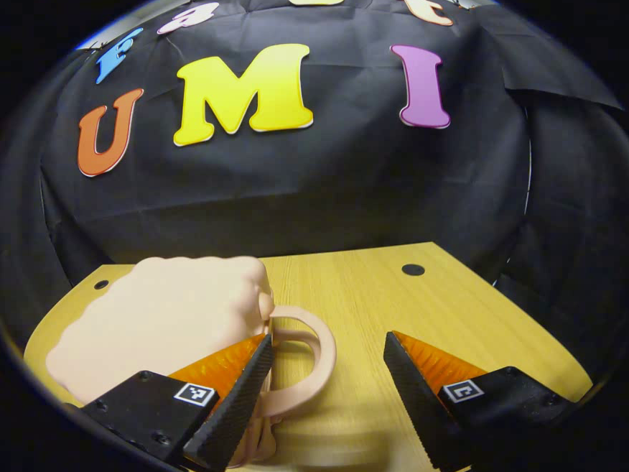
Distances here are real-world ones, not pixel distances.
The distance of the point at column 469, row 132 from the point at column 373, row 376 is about 660 millimetres.
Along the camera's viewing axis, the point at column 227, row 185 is 472 millimetres out.
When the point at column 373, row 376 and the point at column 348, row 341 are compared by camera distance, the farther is the point at column 348, row 341.
